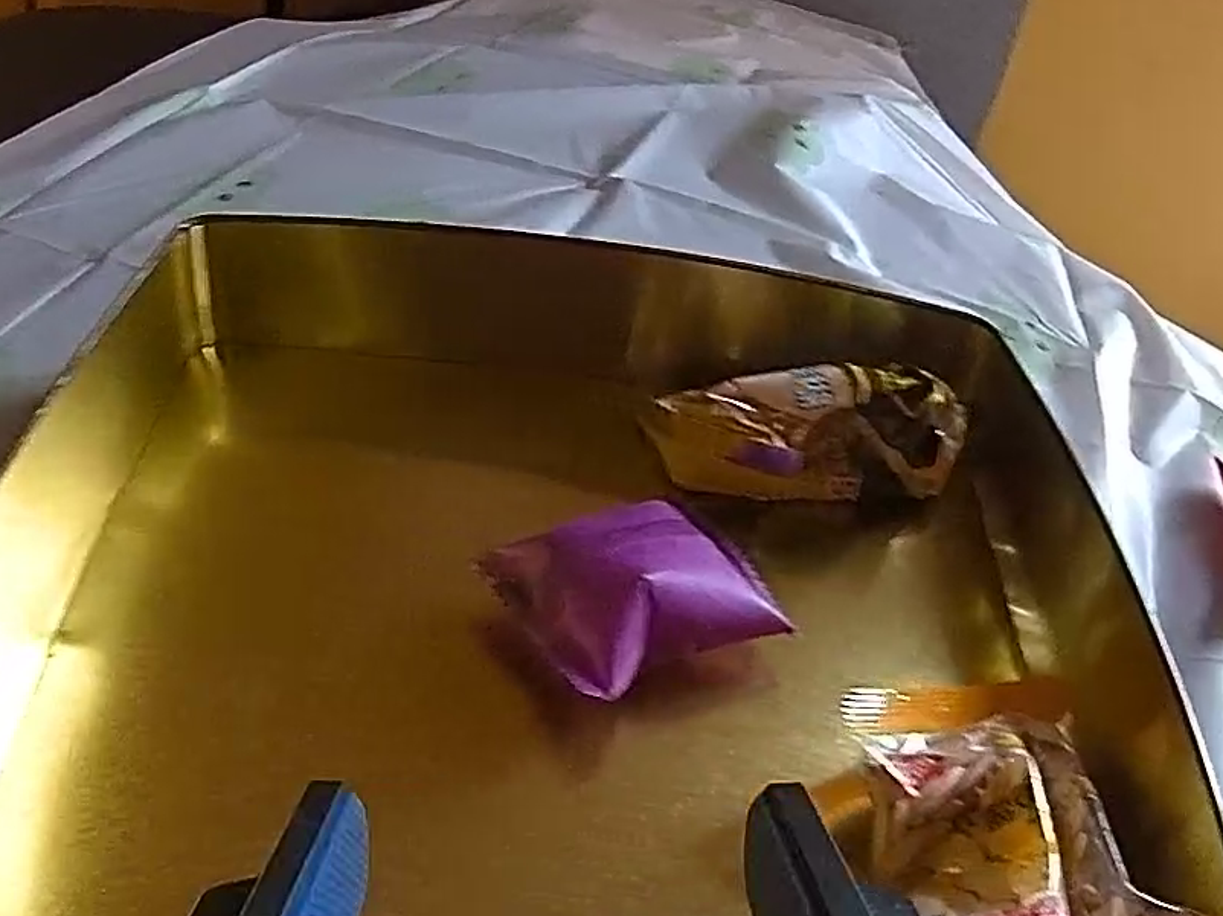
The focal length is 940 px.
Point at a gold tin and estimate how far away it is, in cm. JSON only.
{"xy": [211, 648], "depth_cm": 22.4}
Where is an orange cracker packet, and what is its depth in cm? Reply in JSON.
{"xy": [1011, 854], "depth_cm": 16.8}
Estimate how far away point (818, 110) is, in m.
0.470
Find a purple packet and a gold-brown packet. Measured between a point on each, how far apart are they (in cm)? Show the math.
Purple packet: pixel (630, 595), depth ≈ 21.0 cm
Gold-brown packet: pixel (813, 427), depth ≈ 25.3 cm
Difference across the image ≈ 7.1 cm
Depth difference = 25.3 - 21.0 = 4.3 cm
Straight-line distance = sqrt(difference across the image^2 + depth difference^2) = sqrt(7.1^2 + 4.3^2) = 8.3 cm
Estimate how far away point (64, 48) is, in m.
0.538
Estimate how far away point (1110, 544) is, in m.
0.217
